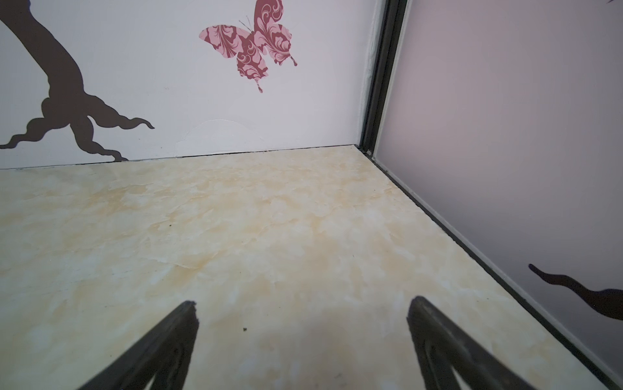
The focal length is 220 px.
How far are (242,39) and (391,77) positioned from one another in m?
0.316

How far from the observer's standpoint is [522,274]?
27.3cm

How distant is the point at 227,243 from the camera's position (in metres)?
0.266

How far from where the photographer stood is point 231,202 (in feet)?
1.087

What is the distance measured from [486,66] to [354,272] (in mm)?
309

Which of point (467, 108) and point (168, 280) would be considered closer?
point (168, 280)

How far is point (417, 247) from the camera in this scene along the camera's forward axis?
27.2cm

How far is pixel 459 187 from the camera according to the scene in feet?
1.133

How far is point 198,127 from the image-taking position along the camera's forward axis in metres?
0.471

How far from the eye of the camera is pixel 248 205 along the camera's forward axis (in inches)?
12.87

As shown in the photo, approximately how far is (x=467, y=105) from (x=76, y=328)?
0.507 m

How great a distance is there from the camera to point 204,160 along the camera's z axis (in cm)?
43.5

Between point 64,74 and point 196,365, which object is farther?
point 64,74

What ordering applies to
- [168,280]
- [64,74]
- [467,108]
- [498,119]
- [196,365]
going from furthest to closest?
1. [64,74]
2. [467,108]
3. [498,119]
4. [168,280]
5. [196,365]

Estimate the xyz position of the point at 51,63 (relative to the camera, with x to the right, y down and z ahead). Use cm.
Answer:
(-42.6, -19.3, 37.0)

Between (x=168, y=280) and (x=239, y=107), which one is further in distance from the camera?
(x=239, y=107)

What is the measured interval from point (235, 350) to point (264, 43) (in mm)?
468

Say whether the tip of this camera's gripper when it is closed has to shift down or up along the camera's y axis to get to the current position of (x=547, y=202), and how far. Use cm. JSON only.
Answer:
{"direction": "up", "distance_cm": 3.1}

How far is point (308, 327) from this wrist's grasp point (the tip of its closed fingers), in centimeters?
11.9

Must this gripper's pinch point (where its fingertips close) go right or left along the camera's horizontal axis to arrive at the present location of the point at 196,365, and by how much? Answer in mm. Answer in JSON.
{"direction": "left", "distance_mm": 80}

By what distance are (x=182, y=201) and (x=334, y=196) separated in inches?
9.16

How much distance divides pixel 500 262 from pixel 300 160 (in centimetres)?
34.8

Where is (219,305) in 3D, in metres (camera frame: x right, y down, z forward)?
(-0.078, 0.106, 0.205)

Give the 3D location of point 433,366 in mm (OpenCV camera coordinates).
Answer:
(48, 62, 80)

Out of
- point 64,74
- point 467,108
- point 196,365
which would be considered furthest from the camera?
point 64,74

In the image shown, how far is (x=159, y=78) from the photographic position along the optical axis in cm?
41.9

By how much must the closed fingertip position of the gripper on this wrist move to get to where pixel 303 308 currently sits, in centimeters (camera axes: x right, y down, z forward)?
(0.3, 5.9, 11.2)
